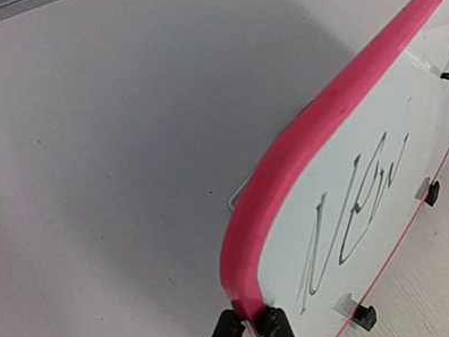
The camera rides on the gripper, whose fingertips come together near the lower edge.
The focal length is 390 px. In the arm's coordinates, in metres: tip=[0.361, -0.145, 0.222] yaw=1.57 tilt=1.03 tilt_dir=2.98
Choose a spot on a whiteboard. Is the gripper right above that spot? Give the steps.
Whiteboard: pixel (290, 218)
Spot straight below the gripper: (188, 333)
Offset right in the image ≈ -0.003 m
Offset up in the image ≈ 0.018 m
Image right, in the arm's axes = (cos(yaw), sin(yaw)) = (cos(1.57), sin(1.57)) = (0.001, 1.000)
Image up, in the arm's axes = (-sin(yaw), cos(yaw)) = (-1.000, 0.001)
Move = offset right × image right + offset up × image up = -0.003 × (0.001, 1.000) + 0.018 × (-1.000, 0.001) = (-0.018, -0.003) m
New position = tip + move = (0.361, -0.145) + (-0.018, -0.003) = (0.343, -0.148) m
Distance to move = √((-0.018)² + (-0.003)²) = 0.018 m
Lined up (within 0.02 m)? 0.018 < 0.02, so yes
